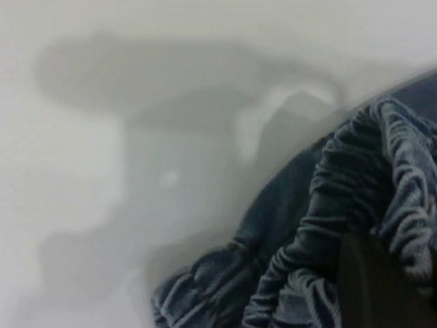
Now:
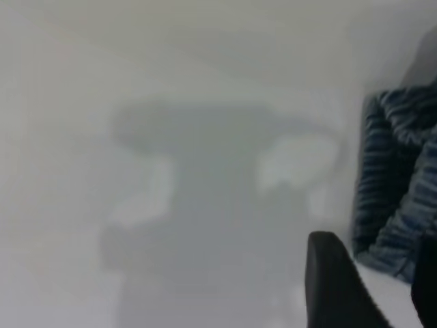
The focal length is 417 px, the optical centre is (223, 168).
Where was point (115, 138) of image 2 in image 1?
out of view
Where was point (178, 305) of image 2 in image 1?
out of view
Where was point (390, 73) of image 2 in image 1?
[173, 208]
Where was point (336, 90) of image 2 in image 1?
[101, 252]
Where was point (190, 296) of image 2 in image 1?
out of view
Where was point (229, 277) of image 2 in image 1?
out of view
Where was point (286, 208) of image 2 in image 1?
out of view
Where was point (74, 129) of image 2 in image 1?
out of view
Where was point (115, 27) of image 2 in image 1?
out of view
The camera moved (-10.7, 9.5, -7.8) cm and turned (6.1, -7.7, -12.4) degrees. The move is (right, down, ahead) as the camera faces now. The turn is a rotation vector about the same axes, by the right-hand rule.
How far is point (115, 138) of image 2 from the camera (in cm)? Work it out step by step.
Same point in image 1: out of view, so can't triangulate
Depth ≈ 24.9 cm
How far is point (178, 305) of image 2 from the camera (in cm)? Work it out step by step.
Same point in image 1: out of view, so can't triangulate
Depth ≈ 25.6 cm
